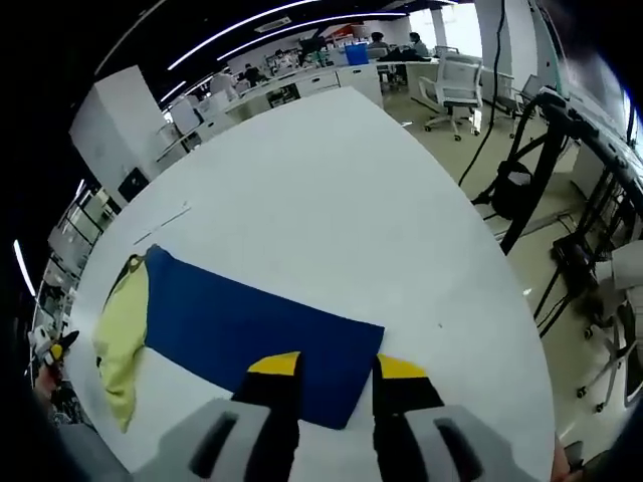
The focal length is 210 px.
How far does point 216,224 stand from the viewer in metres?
0.292

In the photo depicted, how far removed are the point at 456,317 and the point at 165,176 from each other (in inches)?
42.32

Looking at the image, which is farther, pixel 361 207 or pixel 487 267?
pixel 361 207

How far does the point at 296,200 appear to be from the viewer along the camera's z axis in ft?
0.875

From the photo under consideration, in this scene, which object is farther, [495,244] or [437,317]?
[495,244]

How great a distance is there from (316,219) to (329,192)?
48mm

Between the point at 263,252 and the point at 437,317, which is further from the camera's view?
the point at 263,252

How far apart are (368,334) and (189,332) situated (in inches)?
7.77

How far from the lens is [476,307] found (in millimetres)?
138

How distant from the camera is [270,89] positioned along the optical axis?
5.226ft

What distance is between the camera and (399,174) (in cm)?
25.2

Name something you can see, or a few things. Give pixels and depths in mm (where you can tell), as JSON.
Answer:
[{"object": "yellow-green cloth", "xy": [121, 341]}, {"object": "flat blue rectangle", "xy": [241, 321], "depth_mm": 185}]

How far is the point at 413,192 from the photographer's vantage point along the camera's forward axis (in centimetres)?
22.7

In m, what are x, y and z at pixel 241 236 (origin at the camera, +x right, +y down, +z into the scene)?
(-0.119, -0.026, 0.255)

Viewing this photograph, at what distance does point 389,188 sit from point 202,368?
0.291 meters

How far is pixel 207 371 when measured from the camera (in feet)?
0.528

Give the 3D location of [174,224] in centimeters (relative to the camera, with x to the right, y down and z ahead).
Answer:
(-33.6, -6.8, 35.0)

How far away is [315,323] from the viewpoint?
0.169 m
